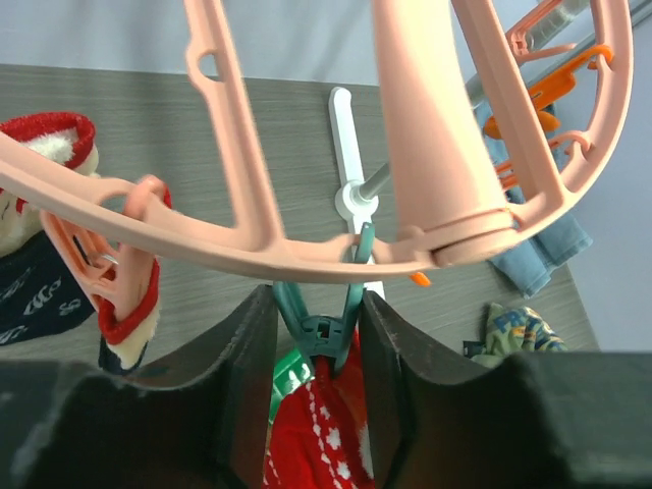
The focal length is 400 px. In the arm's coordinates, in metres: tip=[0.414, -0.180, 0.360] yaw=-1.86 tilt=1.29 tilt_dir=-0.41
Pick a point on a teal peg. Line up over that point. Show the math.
Teal peg: at (321, 327)
Going straight down, the gripper lands at: (318, 295)
Gap right in the image ≈ 0.004 m
Gap up in the image ≈ -0.010 m
Image right, in the arm's axes = (cos(yaw), sin(yaw)) = (cos(-1.86), sin(-1.86)) = (-0.285, -0.958)
Image up, in the arm's axes = (-sin(yaw), cos(yaw)) = (0.958, -0.285)
Move = gap right × image right + gap up × image up = 0.004 × (-0.285, -0.958) + (-0.010) × (0.958, -0.285) = (-0.011, -0.001) m
New position = tip + move = (0.414, -0.180) + (-0.011, -0.001) = (0.403, -0.181) m
Distance to move = √((-0.011)² + (-0.001)²) = 0.011 m
Lined up before the move (within 0.02 m)? 0.011 < 0.02, so yes
